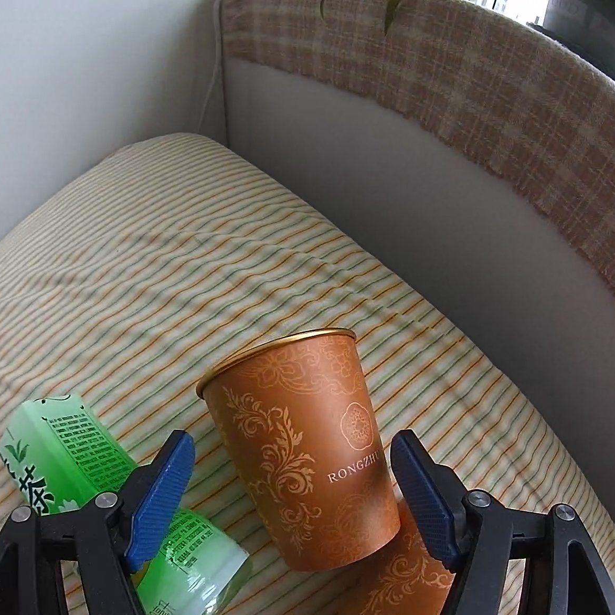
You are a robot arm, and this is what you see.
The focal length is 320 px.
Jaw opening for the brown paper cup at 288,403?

~5.4 cm

